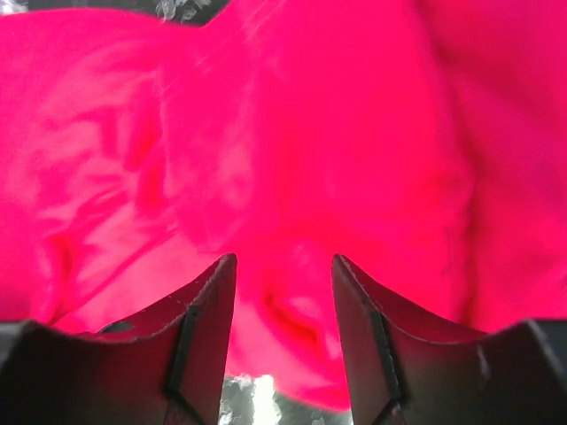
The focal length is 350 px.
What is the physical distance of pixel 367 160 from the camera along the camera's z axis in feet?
0.647

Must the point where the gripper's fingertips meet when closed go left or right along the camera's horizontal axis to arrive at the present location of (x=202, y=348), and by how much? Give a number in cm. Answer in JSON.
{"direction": "left", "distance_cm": 2.0}

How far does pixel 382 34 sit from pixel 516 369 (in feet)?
0.585

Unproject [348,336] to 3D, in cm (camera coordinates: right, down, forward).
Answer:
(2.0, 3.9, 11.3)

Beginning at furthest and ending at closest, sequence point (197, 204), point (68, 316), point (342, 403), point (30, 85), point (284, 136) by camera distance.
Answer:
point (68, 316), point (30, 85), point (342, 403), point (197, 204), point (284, 136)

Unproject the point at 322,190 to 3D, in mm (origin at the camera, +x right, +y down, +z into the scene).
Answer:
(21, -15, 210)

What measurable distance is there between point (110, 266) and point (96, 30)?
0.631 ft

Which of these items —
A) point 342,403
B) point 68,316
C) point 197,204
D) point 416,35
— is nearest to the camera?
point 416,35

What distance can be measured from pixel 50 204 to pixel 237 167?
8.36 inches

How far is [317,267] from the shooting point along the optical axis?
226mm

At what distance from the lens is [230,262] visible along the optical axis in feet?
0.443

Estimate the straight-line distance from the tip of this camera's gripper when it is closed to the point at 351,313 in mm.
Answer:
49

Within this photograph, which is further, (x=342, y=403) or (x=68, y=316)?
(x=68, y=316)

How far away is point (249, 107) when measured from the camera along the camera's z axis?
8.02 inches

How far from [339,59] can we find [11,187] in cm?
32.4

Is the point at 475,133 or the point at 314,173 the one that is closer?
the point at 475,133

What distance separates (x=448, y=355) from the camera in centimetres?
4.5

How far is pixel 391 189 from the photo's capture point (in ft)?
0.637

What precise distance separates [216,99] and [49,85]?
0.163 meters

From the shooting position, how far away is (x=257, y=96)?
7.84 inches

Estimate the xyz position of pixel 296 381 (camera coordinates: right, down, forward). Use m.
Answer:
(0.007, 0.123, 0.257)

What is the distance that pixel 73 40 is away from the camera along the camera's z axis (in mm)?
253

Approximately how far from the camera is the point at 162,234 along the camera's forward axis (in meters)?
0.277

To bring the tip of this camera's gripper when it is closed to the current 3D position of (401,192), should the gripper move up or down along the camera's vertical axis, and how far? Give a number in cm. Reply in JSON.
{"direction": "up", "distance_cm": 3.2}

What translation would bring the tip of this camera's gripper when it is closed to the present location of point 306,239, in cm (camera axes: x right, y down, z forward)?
(1.4, -0.5, 7.4)

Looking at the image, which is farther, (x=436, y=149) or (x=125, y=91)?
(x=125, y=91)

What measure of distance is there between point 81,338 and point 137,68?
24.0 centimetres
